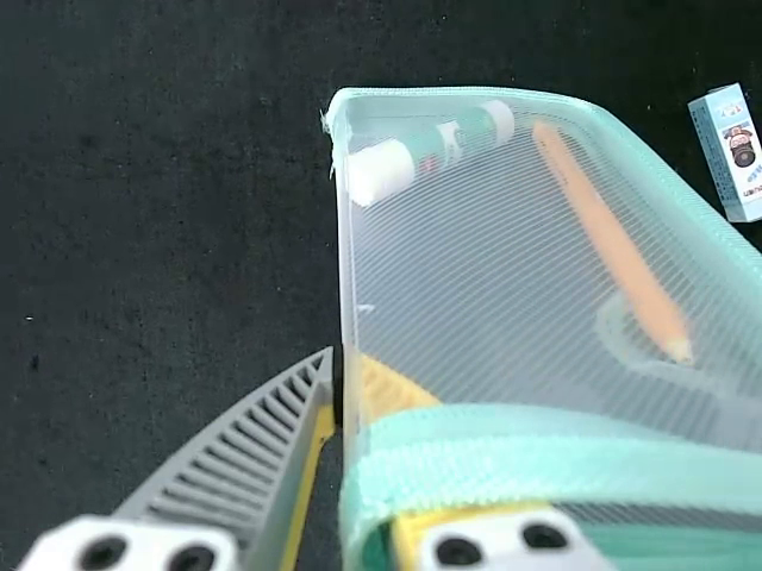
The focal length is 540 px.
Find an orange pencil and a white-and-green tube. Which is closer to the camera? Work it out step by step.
Orange pencil: at (613, 244), depth ≈ 20.9 cm
White-and-green tube: at (429, 149), depth ≈ 25.0 cm
Depths: 20.9 < 25.0
Answer: orange pencil
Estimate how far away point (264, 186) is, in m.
0.27
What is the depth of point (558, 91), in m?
0.26
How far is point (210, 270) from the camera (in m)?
0.28
